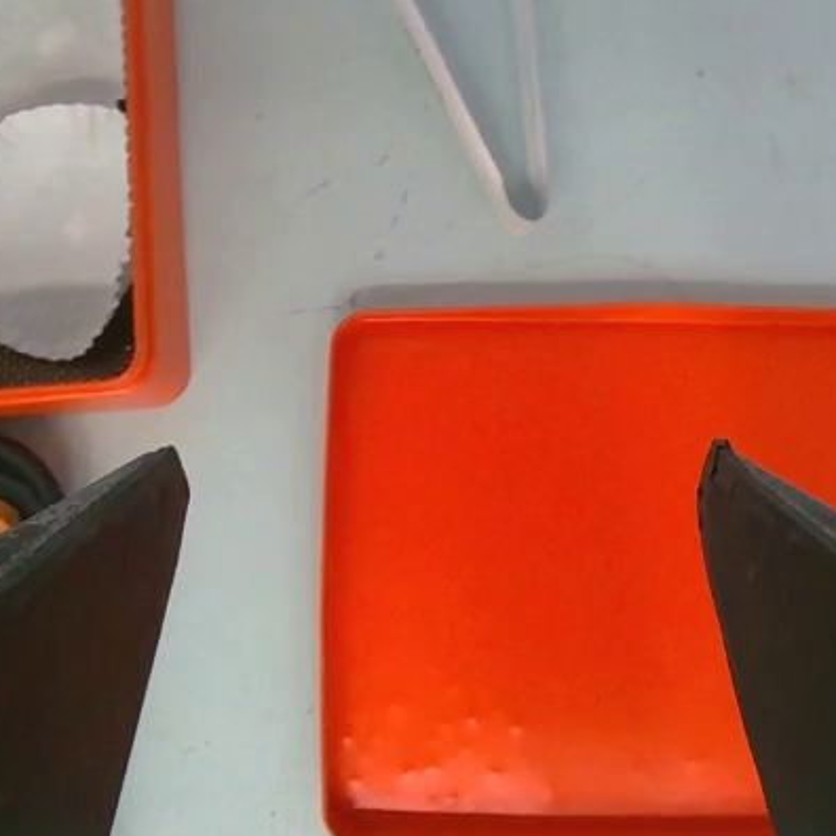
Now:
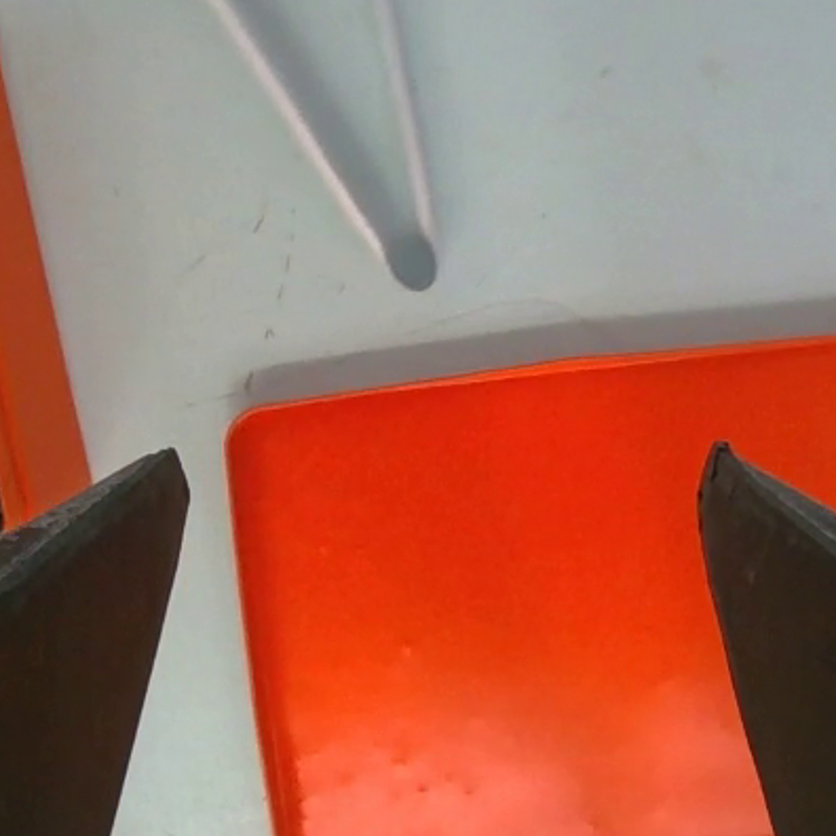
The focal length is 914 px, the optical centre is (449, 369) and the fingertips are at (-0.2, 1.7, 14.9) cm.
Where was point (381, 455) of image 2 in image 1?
[469, 379]
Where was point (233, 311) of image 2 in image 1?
[348, 232]
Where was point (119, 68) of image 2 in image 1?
[282, 14]
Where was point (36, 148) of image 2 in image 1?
[195, 72]
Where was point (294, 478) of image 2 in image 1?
[385, 389]
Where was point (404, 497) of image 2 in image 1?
[486, 420]
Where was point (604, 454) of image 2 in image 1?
[675, 402]
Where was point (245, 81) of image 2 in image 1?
[393, 35]
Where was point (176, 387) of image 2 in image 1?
[286, 294]
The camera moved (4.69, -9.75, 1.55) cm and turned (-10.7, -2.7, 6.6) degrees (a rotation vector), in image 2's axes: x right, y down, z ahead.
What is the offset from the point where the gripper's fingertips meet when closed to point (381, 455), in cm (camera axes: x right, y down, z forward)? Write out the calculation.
Match in image 1: (469, 379)
Lens distortion: small
Corrected for the turn = (469, 379) rotated by (10.7, 2.7, -6.6) degrees = (504, 202)
Disparity in y = 202 - 455 = -253 px
Pixels from centre = 202 - 369 = -167 px
Depth = (focal length × move down - pixels from centre × move ahead) / disparity = (914 × (-9.75) - (-167) × 1.55) / (-253) = (-8911.5 - (-258.85)) / (-253) = -8652.65 / (-253) = 34.2 cm
Right of the camera = (x - centre x) × depth / focal length = (381 - 449) × 34.2 / 914 = -2.5 cm
Down from the camera = (y - centre y) × depth / focal length = (455 - 369) × 34.2 / 914 = 3.2 cm
Offset = (right, down, depth) - fingertips = (-2.5, 3.2, 34.2) - (-0.2, 1.7, 14.9) = (-2.3, 1.5, 19.3) cm
Between the fingers? no
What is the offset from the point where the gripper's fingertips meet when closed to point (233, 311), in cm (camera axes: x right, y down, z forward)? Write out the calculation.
Match in image 1: (348, 232)
Lens distortion: small
Corrected for the turn = (348, 232) rotated by (10.7, 2.7, -6.6) degrees = (362, 63)
Disparity in y = 63 - 311 = -248 px
Pixels from centre = 63 - 369 = -306 px
Depth = (focal length × move down - pixels from centre × move ahead) / disparity = (914 × (-9.75) - (-306) × 1.55) / (-248) = (-8911.5 - (-474.3)) / (-248) = -8437.2 / (-248) = 34.0 cm
Right of the camera = (x - centre x) × depth / focal length = (233 - 449) × 34.0 / 914 = -8.0 cm
Down from the camera = (y - centre y) × depth / focal length = (311 - 369) × 34.0 / 914 = -2.2 cm
Offset = (right, down, depth) - fingertips = (-8.0, -2.2, 34.0) - (-0.2, 1.7, 14.9) = (-7.8, -3.9, 19.1) cm
Between the fingers? no
